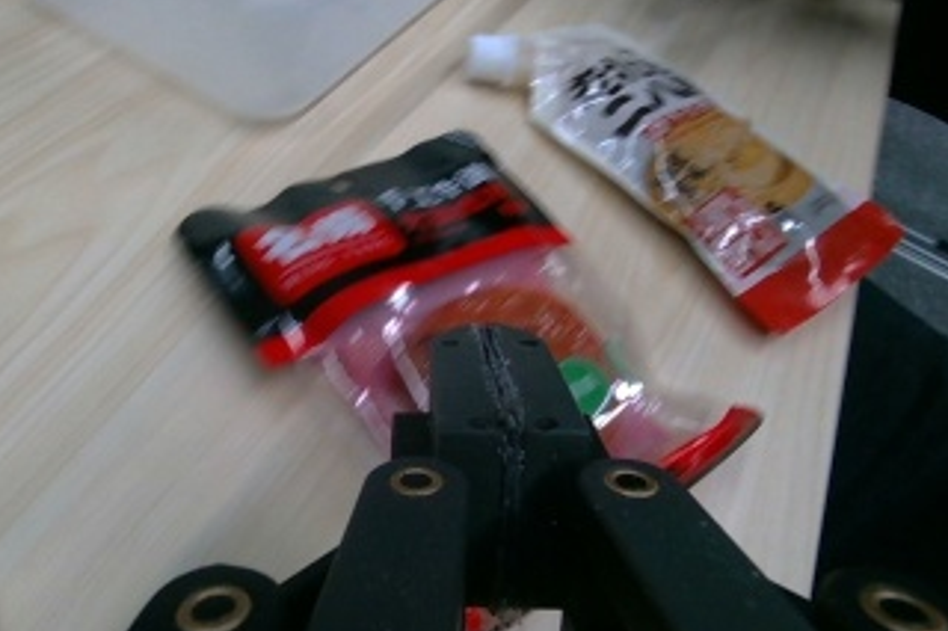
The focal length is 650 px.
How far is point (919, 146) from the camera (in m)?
1.314
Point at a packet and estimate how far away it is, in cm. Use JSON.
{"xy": [789, 241], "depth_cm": 22.5}
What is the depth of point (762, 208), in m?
0.230
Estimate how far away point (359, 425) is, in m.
0.180
